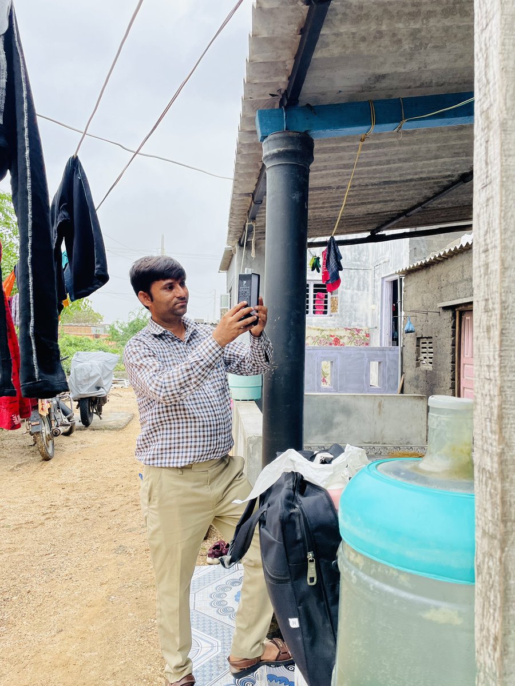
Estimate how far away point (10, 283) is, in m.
4.84
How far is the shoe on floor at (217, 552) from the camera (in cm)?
369.5
